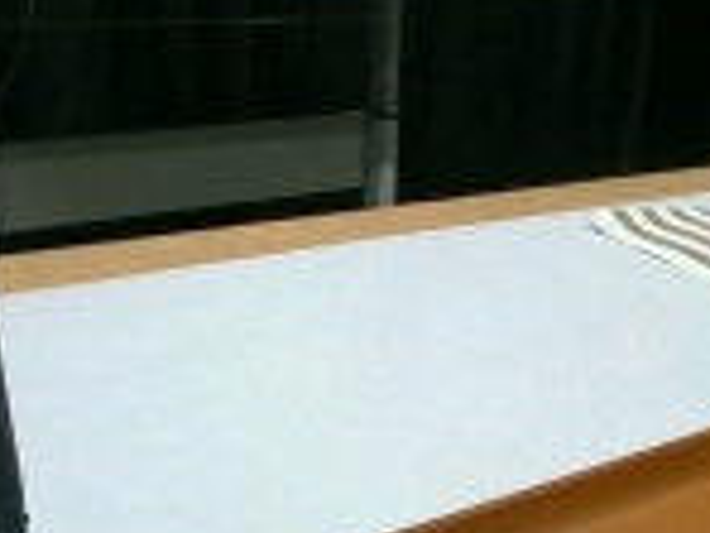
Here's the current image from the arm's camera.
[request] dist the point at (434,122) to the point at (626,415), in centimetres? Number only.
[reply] 183.5
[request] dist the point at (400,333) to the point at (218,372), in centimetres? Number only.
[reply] 7.7
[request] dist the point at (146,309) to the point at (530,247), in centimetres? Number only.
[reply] 19.9
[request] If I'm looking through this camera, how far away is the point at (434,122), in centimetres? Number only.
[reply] 215.7
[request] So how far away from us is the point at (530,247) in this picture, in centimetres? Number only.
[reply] 52.5
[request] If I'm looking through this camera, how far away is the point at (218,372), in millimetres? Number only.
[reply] 379
